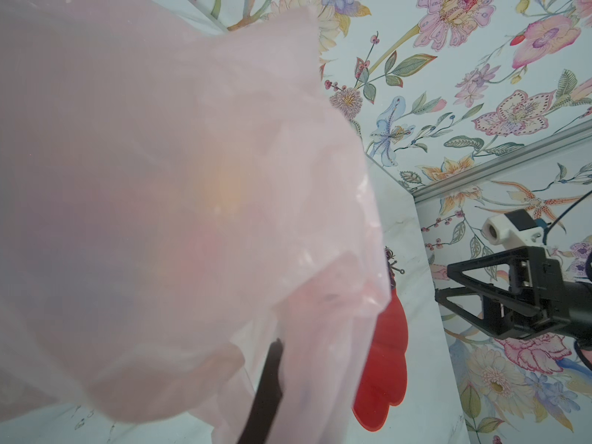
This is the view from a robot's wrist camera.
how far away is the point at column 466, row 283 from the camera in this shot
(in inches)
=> 11.4 in.
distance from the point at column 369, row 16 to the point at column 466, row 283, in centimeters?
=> 45.3 cm.
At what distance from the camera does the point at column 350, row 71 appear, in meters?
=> 0.542 m.
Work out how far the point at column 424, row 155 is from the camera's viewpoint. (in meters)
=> 0.765 m.
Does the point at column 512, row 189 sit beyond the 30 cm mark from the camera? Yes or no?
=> Yes.
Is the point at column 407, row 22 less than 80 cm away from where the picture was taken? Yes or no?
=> Yes.
